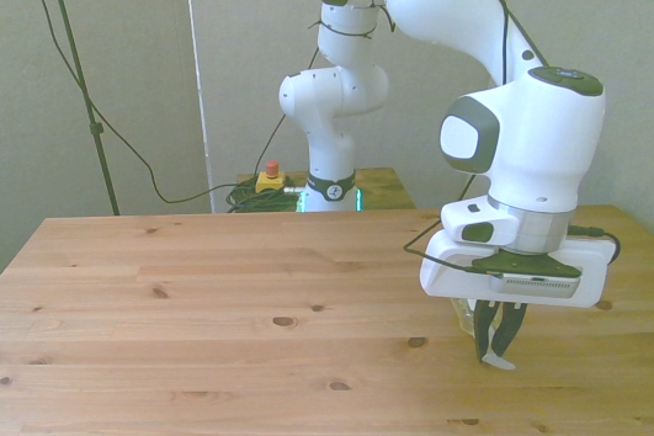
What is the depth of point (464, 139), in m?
0.538
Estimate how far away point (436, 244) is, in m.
0.550
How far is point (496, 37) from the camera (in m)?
0.629
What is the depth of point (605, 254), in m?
0.524
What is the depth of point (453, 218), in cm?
53.3
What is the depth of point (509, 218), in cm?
50.4
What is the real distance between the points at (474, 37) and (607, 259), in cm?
32.8
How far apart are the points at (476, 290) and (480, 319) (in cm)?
4.8
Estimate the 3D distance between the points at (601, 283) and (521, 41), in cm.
31.4
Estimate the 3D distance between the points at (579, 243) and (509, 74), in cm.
24.0
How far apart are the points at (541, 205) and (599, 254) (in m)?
0.105
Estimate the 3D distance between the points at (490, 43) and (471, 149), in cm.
20.6
